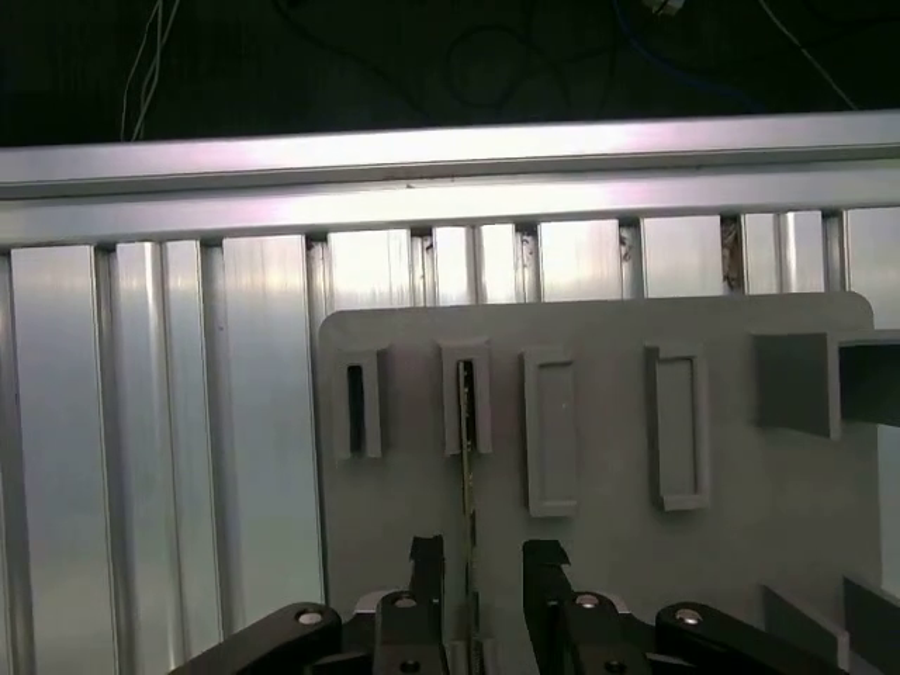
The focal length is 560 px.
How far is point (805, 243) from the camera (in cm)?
21.4
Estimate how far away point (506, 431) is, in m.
0.204
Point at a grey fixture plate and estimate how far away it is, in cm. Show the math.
Position in the image: (639, 460)
Edges: (321, 495), (876, 475)
Size in the image = √((876 - 321)² + (495 - 475)²) = 555 px
Actual size ≈ 20.9 cm
Distance from the camera = focal length × actual size / size in the image = 560 × 20.9 / 555 = 21.1 cm
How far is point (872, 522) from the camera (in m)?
0.208
